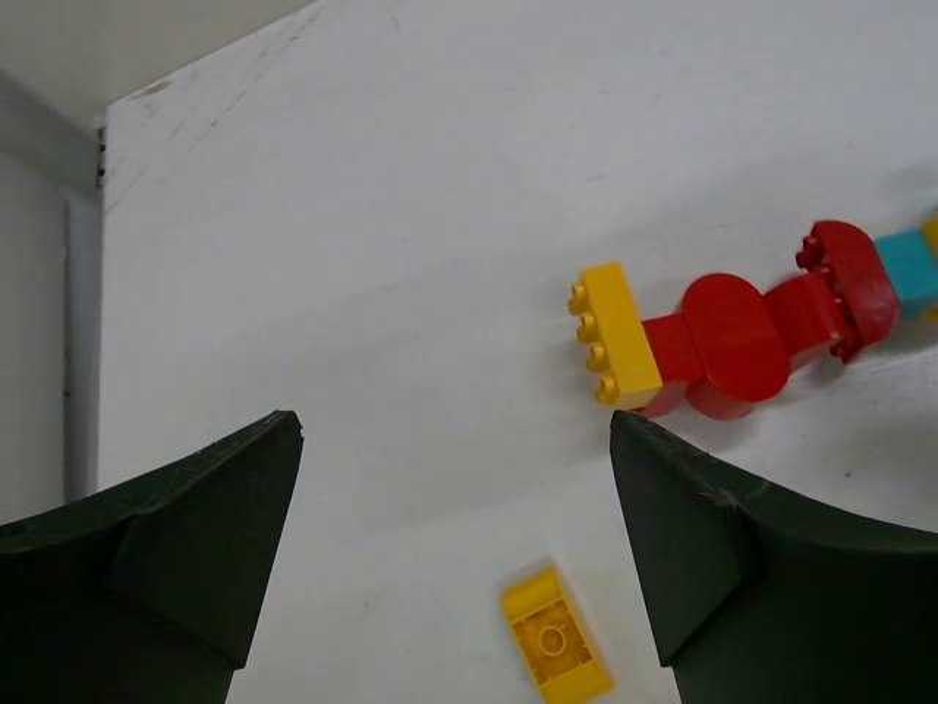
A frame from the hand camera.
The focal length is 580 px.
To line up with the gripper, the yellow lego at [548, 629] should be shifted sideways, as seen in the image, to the left.
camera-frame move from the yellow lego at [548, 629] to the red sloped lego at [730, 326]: 0.08 m right, 0.14 m up and 0.02 m back
